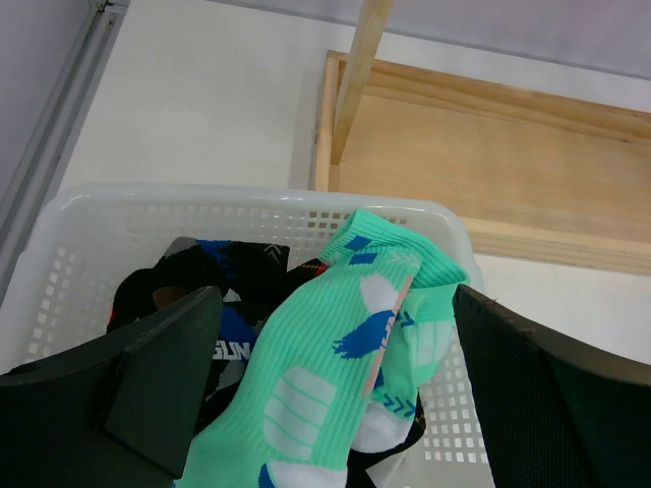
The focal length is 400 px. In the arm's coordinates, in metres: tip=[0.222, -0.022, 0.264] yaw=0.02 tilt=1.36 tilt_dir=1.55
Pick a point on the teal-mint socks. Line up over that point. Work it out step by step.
Teal-mint socks: pixel (346, 356)
Spot straight below the gripper: (299, 364)
Error right in the picture ~ 0.031 m
Error up in the picture ~ 0.005 m
Picture right, in the arm's axes = (cos(yaw), sin(yaw)) = (cos(0.02), sin(0.02)) = (1.000, 0.020)
Picture up, in the arm's axes = (-sin(yaw), cos(yaw)) = (-0.020, 1.000)
Move = error right * picture right + error up * picture up = 0.031 * (1.000, 0.020) + 0.005 * (-0.020, 1.000) = (0.031, 0.006) m
Goal = tip + move = (0.222, -0.022) + (0.031, 0.006) = (0.253, -0.016) m
Length of the move = sqrt(0.031**2 + 0.006**2) = 0.032 m
Lined up to begin with (within 0.02 m)? 0.032 >= 0.02, so no
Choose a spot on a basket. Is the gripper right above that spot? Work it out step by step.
Basket: pixel (122, 219)
Spot straight below the gripper: (299, 364)
Error right in the picture ~ -0.149 m
Error up in the picture ~ 0.117 m
Picture right, in the arm's axes = (cos(yaw), sin(yaw)) = (cos(0.02), sin(0.02)) = (1.000, 0.020)
Picture up, in the arm's axes = (-sin(yaw), cos(yaw)) = (-0.020, 1.000)
Move = error right * picture right + error up * picture up = -0.149 * (1.000, 0.020) + 0.117 * (-0.020, 1.000) = (-0.151, 0.114) m
Goal = tip + move = (0.222, -0.022) + (-0.151, 0.114) = (0.071, 0.092) m
Length of the move = sqrt((-0.151)**2 + 0.114**2) = 0.189 m
Lined up (within 0.02 m)? 0.189 >= 0.02, so no
